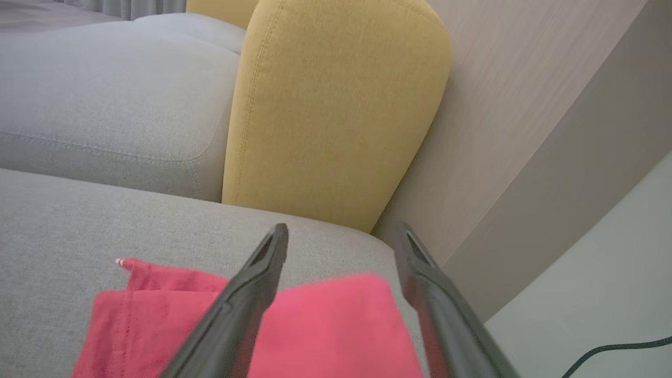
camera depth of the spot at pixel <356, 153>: 40 centimeters.
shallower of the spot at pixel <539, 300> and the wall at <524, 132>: The wall at <524, 132>.
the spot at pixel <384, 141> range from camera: 40 centimeters.
